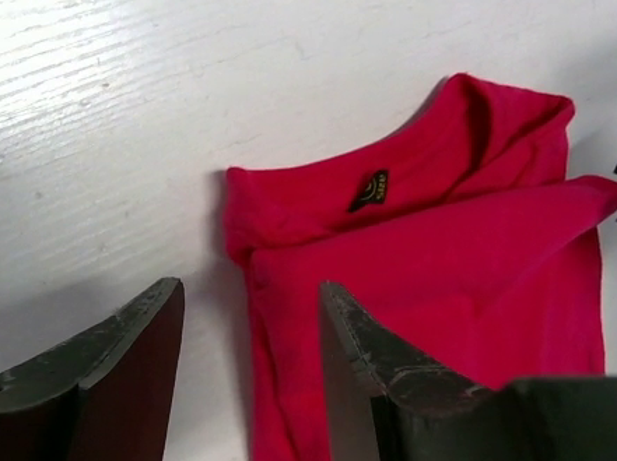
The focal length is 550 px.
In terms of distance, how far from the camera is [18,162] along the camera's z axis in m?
0.166

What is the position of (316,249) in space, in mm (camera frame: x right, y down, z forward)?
(3, 7, 197)

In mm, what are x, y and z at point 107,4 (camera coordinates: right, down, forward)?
(-66, -74, 176)

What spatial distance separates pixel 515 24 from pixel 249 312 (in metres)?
0.213

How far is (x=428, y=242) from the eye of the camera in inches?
8.90

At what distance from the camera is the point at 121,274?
19.0 centimetres

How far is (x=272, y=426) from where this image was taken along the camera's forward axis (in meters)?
0.223

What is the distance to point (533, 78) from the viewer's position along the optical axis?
315 millimetres

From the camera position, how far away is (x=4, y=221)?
0.543ft

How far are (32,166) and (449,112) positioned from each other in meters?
0.187

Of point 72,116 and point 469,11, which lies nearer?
point 72,116

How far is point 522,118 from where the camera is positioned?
0.294 m

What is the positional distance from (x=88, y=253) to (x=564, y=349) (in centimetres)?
26.4

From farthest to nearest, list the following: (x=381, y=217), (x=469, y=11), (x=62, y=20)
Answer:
(x=469, y=11)
(x=381, y=217)
(x=62, y=20)

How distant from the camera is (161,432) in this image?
12.4 centimetres

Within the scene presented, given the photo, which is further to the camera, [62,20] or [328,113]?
[328,113]

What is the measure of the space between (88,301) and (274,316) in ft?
0.213

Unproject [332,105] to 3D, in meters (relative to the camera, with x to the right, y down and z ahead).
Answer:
(0.010, -0.053, 0.235)

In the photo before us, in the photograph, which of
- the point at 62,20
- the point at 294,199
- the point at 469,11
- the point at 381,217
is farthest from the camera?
the point at 469,11

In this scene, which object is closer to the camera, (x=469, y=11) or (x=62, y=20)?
(x=62, y=20)

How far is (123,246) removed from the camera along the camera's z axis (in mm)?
189
